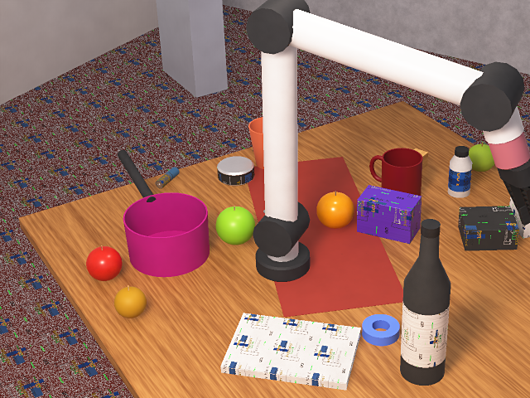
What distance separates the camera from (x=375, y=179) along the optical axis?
2.220 metres

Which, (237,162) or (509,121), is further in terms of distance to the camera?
(237,162)

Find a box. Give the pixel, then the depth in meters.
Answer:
(388, 214), 2.023 meters

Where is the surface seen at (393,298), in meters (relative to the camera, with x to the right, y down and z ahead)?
(0.245, 0.188, 1.885)

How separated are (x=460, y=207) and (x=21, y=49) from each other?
108.85 inches

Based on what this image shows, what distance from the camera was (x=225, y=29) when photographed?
194.35 inches

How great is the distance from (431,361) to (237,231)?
1.753 feet

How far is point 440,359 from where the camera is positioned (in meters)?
1.657

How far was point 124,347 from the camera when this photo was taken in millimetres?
1792

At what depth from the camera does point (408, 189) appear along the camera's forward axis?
214.6 centimetres

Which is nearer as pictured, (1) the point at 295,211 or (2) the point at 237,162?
(1) the point at 295,211

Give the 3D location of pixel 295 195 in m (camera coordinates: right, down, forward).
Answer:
(0.057, -0.007, 1.877)

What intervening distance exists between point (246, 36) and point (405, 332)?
3381 mm

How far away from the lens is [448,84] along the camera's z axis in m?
1.585

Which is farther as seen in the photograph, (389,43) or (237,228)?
(237,228)

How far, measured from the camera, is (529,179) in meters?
1.612

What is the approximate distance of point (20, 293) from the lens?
10.246 feet

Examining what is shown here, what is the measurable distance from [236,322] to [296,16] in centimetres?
57.3
